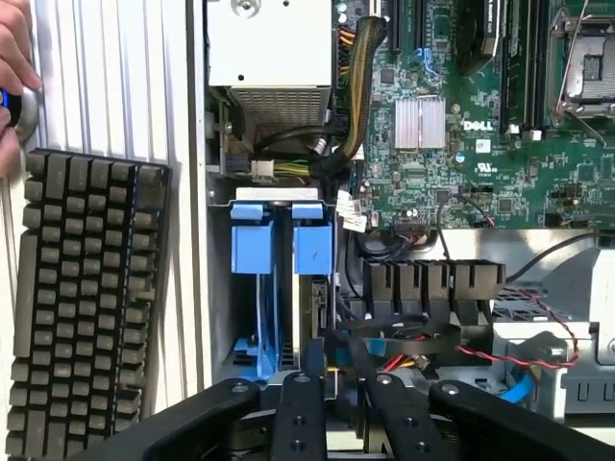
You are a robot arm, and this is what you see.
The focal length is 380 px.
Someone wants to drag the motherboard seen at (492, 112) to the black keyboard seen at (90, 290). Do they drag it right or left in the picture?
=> Left
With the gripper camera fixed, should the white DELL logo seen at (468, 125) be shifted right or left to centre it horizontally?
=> Left
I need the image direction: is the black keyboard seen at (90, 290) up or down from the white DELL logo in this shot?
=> Down
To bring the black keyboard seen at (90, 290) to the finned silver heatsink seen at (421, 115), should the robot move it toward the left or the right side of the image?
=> Right
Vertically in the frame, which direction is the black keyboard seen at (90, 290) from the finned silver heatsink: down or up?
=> Down
